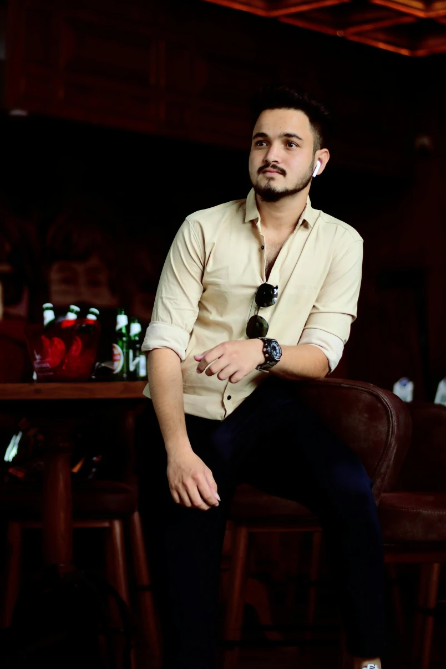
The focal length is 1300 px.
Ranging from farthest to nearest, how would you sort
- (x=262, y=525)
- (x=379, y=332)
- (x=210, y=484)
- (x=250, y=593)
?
(x=379, y=332) → (x=250, y=593) → (x=262, y=525) → (x=210, y=484)

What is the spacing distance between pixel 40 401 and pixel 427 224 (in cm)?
608

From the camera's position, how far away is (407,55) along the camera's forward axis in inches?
344

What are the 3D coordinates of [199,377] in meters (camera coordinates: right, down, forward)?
(-0.05, 0.09, 2.67)

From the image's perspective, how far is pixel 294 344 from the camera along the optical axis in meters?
2.75

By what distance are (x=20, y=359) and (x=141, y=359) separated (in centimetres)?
332

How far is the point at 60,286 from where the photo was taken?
327 inches

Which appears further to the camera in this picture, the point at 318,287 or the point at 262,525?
the point at 262,525

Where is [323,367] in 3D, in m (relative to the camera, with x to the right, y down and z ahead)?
(0.21, 0.07, 2.68)

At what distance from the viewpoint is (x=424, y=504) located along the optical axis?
8.37 feet

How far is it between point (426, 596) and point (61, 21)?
4124 mm

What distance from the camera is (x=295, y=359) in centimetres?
263

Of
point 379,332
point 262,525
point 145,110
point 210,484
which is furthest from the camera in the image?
point 379,332

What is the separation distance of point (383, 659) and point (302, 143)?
238 centimetres

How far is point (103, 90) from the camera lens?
697cm

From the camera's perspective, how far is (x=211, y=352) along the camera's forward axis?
254 centimetres

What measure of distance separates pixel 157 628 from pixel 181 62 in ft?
12.8

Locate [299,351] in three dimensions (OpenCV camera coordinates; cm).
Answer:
(16, 3, 264)

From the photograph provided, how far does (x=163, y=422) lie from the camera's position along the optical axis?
254 centimetres

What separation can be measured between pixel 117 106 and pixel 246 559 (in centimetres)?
413

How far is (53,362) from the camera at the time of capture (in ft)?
11.2

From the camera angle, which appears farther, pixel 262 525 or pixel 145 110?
pixel 145 110
